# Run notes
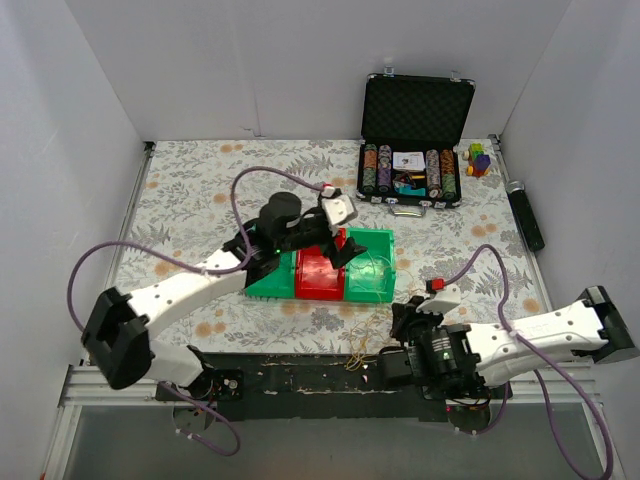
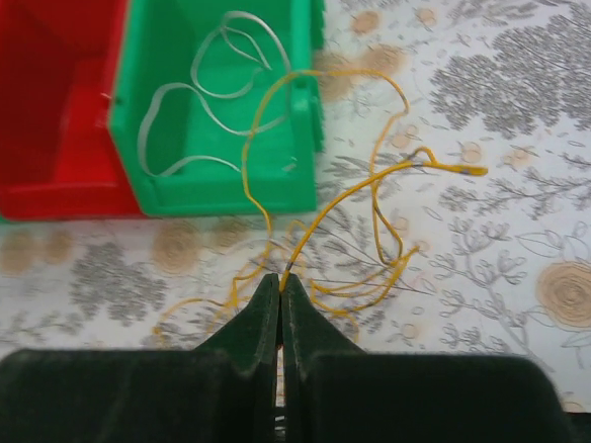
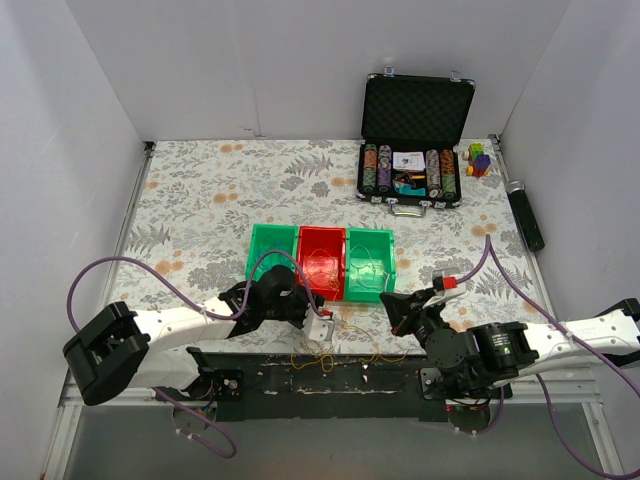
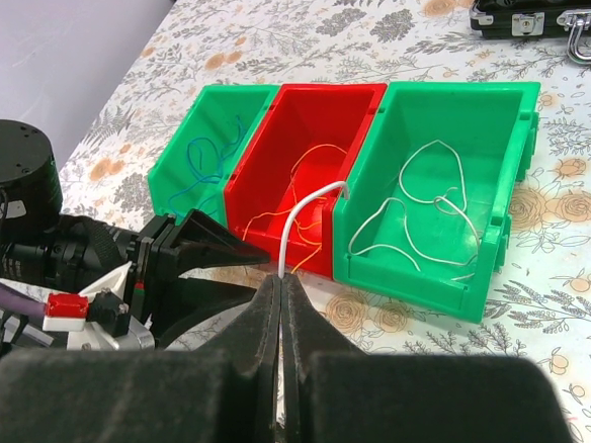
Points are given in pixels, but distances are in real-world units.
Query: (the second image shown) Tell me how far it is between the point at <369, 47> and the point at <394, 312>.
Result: 19.8 cm
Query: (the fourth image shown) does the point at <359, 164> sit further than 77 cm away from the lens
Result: nope
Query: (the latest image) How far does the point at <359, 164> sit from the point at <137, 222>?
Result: 34.2 cm
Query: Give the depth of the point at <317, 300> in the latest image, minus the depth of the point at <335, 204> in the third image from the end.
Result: 9.6 cm
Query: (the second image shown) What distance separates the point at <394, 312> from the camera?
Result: 24.8 cm
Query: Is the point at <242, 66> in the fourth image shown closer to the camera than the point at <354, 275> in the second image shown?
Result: nope
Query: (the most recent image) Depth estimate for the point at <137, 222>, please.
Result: 54.0 cm
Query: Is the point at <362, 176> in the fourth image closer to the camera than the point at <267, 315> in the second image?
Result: nope
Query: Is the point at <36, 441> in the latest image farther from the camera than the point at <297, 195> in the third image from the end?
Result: nope
